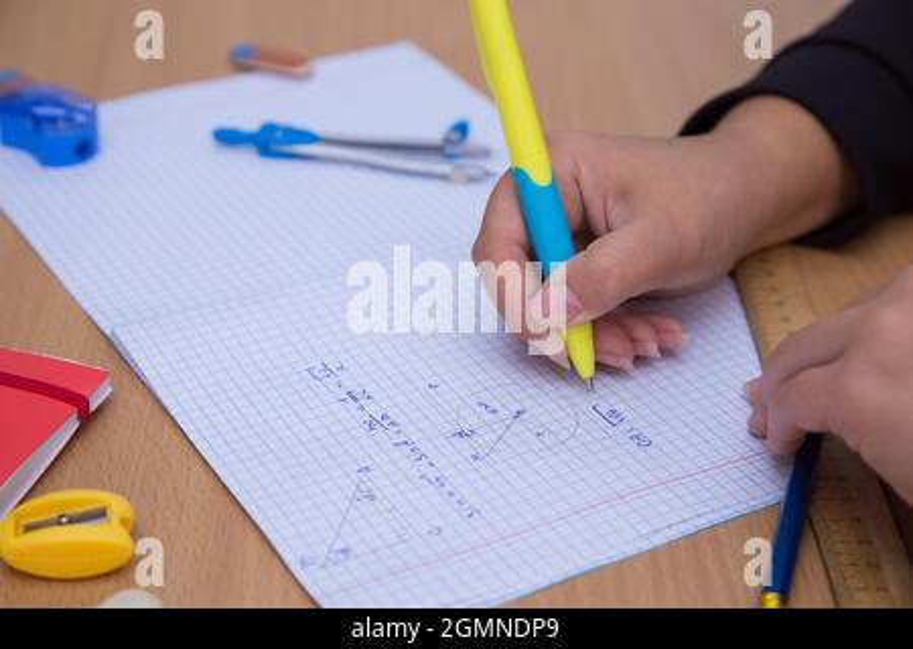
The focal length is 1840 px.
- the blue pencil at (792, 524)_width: 0.8 cm
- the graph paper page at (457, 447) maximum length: 19.6 cm
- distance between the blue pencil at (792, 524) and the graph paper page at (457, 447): 10.7 cm
